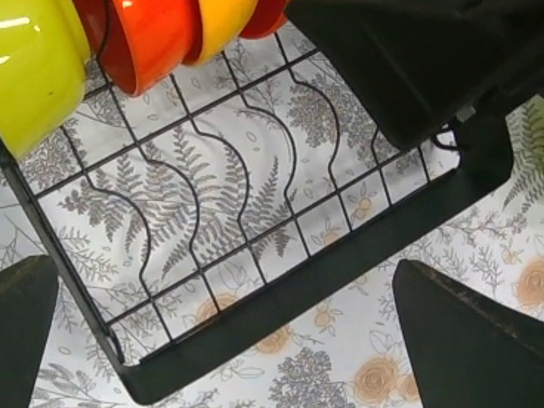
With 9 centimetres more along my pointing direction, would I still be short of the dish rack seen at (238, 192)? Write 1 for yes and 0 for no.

1

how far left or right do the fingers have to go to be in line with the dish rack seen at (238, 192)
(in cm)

Right: 0.7 centimetres.

